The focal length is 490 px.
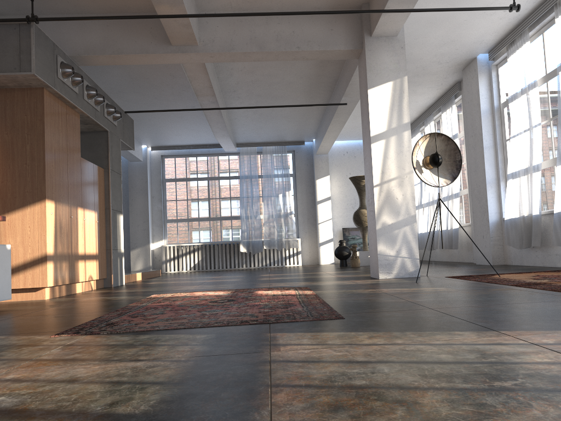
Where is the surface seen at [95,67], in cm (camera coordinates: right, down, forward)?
(-374, -279, 881)

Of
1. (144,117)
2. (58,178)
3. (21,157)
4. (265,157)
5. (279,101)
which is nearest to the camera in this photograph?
(21,157)

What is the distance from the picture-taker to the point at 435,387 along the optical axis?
1.49m

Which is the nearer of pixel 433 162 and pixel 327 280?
pixel 433 162

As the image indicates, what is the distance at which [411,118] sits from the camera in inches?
532

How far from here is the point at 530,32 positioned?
781 cm

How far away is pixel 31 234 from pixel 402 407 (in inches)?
238

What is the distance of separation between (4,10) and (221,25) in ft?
9.71

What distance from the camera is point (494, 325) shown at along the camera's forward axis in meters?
2.51

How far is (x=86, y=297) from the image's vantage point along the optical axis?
6.14 meters

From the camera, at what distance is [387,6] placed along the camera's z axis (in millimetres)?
6141

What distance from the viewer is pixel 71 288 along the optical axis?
6.94 metres

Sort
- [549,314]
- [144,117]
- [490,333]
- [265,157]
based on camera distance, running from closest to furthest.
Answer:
[490,333]
[549,314]
[144,117]
[265,157]

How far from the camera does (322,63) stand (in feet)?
30.2

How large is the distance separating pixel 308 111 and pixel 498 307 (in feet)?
32.0

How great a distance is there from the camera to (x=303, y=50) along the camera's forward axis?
7.08 metres

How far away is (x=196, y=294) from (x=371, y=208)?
2.94 meters

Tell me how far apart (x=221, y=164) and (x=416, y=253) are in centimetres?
1002

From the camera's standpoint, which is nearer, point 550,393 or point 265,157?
point 550,393

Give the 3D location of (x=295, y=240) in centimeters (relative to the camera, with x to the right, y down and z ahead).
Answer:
(-19, 60, 1478)

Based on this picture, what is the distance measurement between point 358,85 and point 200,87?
2.91 meters

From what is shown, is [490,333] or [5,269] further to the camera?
[5,269]

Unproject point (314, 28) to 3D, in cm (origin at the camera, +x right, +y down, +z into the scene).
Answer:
(19, -282, 711)
